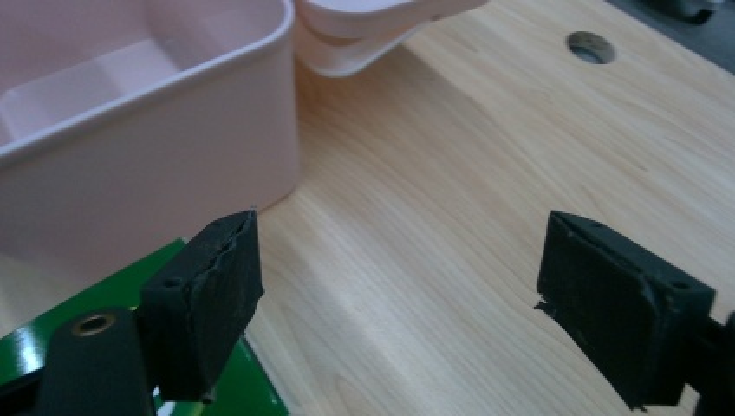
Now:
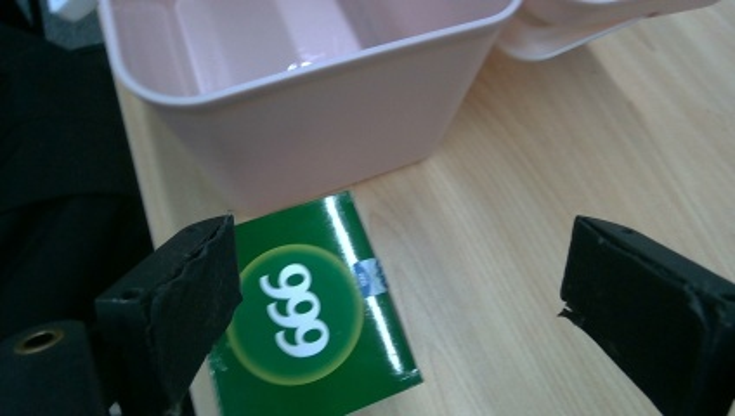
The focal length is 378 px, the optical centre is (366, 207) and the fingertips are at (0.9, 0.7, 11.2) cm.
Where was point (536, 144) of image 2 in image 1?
[395, 152]
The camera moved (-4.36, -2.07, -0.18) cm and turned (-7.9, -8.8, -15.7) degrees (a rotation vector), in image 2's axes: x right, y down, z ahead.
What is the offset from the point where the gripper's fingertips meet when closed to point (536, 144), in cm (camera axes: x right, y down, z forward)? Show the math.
Same point in image 1: (395, 152)
Lens distortion: small
Without the rotation = (395, 152) rotated by (7.9, 8.8, 15.7) degrees = (478, 114)
Disparity in x = 478 − 536 = -58 px
Pixels from centre = 478 − 366 = 112 px
Depth = (focal length × move right − pixels from centre × move ahead) ÷ disparity = (378 × (-4.36) − 112 × (-0.18)) ÷ (-58) = (-1648.08 − (-20.16)) ÷ (-58) = -1627.92 ÷ (-58) = 28.1 cm
Right of the camera = (x − centre x) × depth ÷ focal length = (536 − 366) × 28.1 ÷ 378 = 12.6 cm
Down from the camera = (y − centre y) × depth ÷ focal length = (144 − 207) × 28.1 ÷ 378 = -4.7 cm
From the fingertips = (right, down, depth) − fingertips = (12.6, -4.7, 28.1) − (0.9, 0.7, 11.2) = (11.7, -5.4, 16.9) cm
Between the fingers? no
